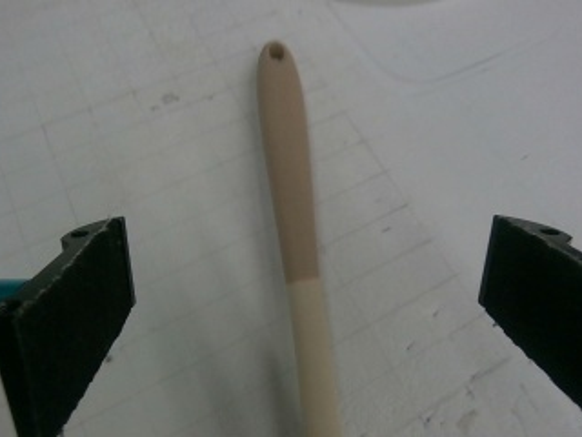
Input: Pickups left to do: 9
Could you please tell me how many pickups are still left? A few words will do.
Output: 9 pickups left
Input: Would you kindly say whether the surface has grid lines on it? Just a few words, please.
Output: Yes, faint grid lines.
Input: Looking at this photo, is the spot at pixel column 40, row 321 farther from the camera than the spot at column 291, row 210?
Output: Nope.
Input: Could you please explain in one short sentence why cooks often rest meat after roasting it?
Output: Resting helps the meat keep more of its juices when it is sliced.
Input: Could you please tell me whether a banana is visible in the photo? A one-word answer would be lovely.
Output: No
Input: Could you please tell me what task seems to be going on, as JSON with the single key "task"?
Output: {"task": "possibly getting ready to pick up a long-handled utensil"}
